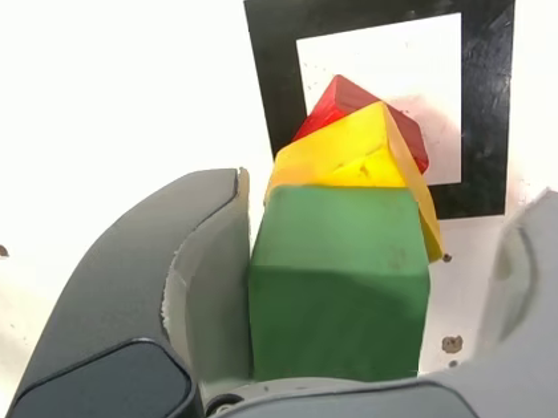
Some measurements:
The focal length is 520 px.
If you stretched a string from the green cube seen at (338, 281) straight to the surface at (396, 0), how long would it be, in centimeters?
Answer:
12.9
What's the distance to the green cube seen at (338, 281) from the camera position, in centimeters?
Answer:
11.2
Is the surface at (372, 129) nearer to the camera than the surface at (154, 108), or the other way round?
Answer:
surface at (372, 129)
